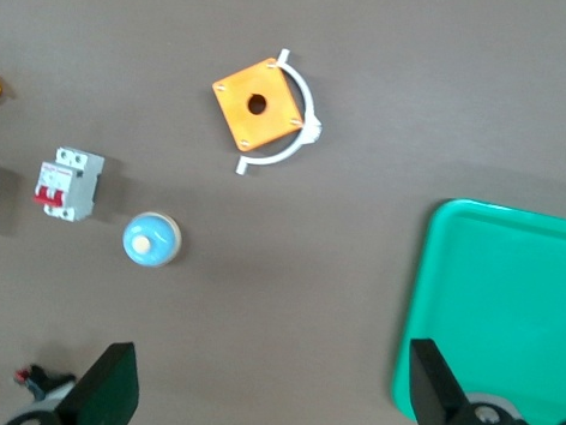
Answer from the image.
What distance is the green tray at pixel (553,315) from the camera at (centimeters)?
Approx. 54.2cm
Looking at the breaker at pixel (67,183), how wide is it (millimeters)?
Approx. 67mm
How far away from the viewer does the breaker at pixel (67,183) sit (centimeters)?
Approx. 50.4cm
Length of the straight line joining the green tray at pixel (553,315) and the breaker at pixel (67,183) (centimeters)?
Approx. 57.5cm
